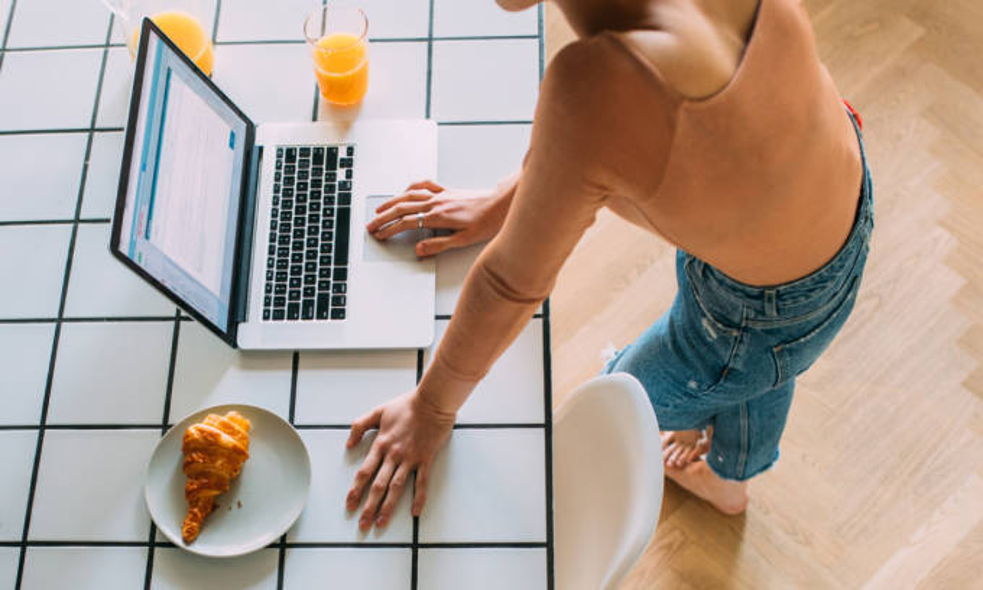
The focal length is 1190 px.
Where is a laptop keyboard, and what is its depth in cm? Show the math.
Location: (310, 234)
Edges: (301, 320), (317, 146)
Span in the image = sqrt((317 - 301)^2 + (320 - 146)^2) = 175 px
True span ≈ 26.7 cm
Distance from the camera = focal length * true span / span in the image = 1190 * 26.7 / 175 = 181.6 cm
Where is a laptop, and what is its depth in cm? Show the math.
Location: (269, 216)
Edges: (127, 126), (431, 317)
Span in the image = sqrt((431 - 127)^2 + (317 - 126)^2) = 359 px
True span ≈ 53.6 cm
Distance from the camera = focal length * true span / span in the image = 1190 * 53.6 / 359 = 177.7 cm
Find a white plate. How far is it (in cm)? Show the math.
Location: (246, 493)
Edges: (151, 514), (310, 463)
Span in the image = sqrt((310 - 151)^2 + (514 - 463)^2) = 167 px
True span ≈ 23.4 cm
Distance from the camera = focal length * true span / span in the image = 1190 * 23.4 / 167 = 166.7 cm
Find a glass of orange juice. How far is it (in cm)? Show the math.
Location: (338, 52)
Edges: (333, 5), (347, 104)
Span in the image = sqrt((347 - 333)^2 + (104 - 5)^2) = 100 px
True span ≈ 16.0 cm
Distance from the camera = focal length * true span / span in the image = 1190 * 16.0 / 100 = 190.4 cm
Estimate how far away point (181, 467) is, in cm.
167.2
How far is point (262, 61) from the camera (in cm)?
195.7
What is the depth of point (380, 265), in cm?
179.6
